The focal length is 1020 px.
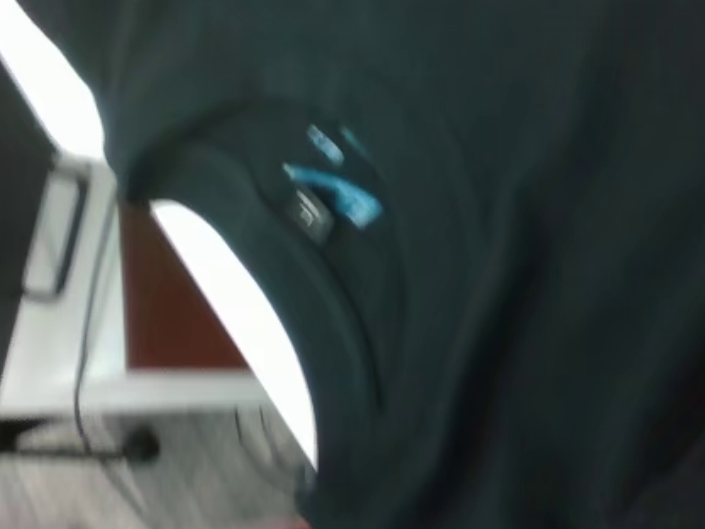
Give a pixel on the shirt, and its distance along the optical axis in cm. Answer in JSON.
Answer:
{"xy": [573, 172], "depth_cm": 26.7}

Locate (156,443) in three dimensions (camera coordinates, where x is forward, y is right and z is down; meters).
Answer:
(1.038, -0.198, 0.181)

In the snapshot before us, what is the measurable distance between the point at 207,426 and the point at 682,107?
793 millimetres

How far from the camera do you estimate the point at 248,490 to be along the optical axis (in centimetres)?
95.6

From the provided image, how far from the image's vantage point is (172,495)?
3.345 ft

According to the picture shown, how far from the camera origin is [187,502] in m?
1.005

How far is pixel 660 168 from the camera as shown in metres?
0.258

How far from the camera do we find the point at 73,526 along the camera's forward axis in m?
1.084

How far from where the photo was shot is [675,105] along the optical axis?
0.261m

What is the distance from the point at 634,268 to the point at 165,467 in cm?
84.1

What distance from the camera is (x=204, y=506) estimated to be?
99.0 centimetres

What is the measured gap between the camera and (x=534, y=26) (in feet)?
0.926

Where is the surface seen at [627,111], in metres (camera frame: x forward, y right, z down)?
(0.265, 0.071, -0.039)
